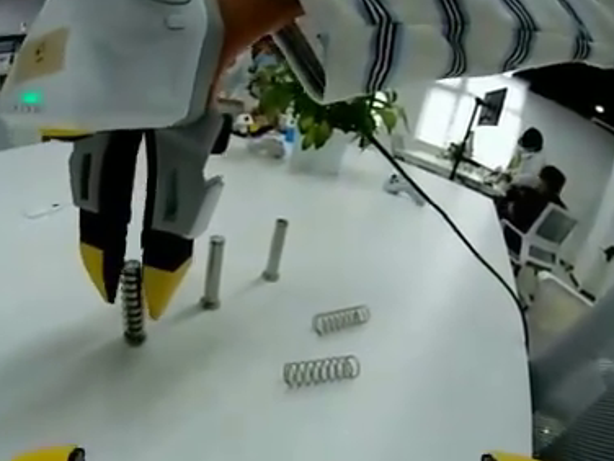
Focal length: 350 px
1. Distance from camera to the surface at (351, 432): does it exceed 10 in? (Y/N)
N
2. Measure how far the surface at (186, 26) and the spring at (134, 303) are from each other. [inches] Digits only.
6.3
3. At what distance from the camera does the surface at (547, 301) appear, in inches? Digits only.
48.8
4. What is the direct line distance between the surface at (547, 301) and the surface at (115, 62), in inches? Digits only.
64.7
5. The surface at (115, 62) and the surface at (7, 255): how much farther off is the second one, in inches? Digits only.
6.7
